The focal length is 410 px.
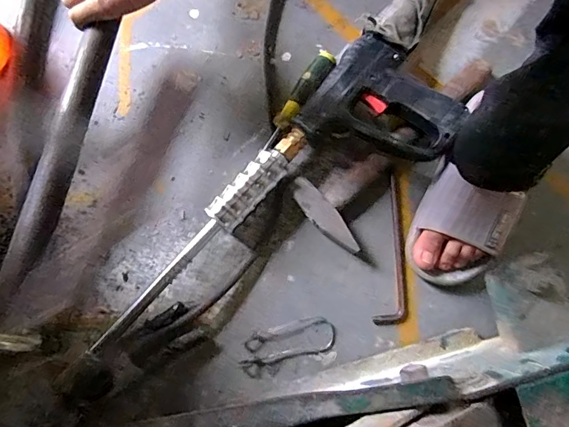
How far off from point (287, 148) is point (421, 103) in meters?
0.165

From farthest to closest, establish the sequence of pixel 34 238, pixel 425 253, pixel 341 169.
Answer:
pixel 341 169, pixel 425 253, pixel 34 238

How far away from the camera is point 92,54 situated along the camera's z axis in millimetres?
401

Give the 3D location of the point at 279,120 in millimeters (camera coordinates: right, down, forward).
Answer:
(-7, -117, 507)

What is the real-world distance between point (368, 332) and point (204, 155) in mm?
297

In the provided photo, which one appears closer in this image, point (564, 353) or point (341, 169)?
point (564, 353)

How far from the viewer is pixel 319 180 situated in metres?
0.520

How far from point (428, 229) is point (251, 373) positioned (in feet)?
0.866

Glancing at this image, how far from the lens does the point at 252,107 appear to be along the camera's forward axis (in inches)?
20.54

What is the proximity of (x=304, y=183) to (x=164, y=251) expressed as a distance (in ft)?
0.620

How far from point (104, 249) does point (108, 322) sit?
8.7 centimetres

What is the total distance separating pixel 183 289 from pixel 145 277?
49 millimetres

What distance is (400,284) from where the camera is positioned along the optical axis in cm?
48.5

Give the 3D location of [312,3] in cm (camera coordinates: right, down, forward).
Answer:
(3.9, -28.7, 55.5)

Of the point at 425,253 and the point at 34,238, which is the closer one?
the point at 34,238

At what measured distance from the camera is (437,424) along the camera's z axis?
32.4 centimetres

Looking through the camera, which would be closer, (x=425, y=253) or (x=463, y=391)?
(x=463, y=391)

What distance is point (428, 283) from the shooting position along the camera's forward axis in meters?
0.499

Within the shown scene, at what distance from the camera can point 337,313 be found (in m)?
0.484

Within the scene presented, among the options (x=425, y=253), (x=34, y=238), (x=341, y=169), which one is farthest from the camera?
(x=341, y=169)

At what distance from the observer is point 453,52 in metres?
0.537

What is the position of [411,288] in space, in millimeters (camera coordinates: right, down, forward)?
(154, 91, 491)

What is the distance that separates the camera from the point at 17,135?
1.664 ft
